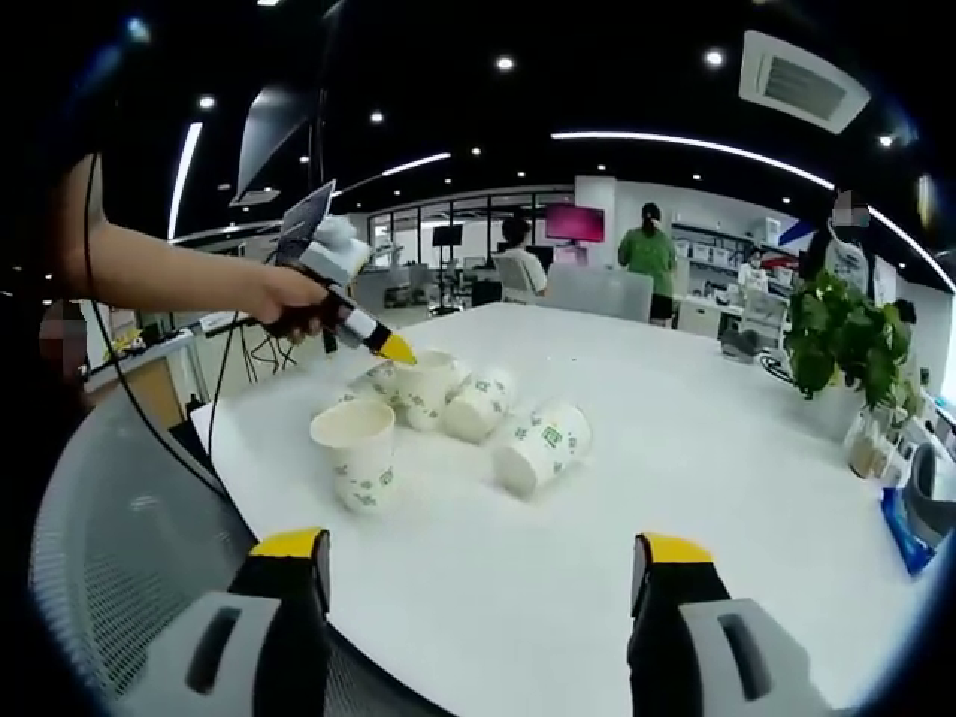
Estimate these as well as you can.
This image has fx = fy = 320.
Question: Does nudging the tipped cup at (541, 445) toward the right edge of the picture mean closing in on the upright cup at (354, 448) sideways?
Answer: no

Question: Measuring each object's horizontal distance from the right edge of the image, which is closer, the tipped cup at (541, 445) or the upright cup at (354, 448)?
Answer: the tipped cup

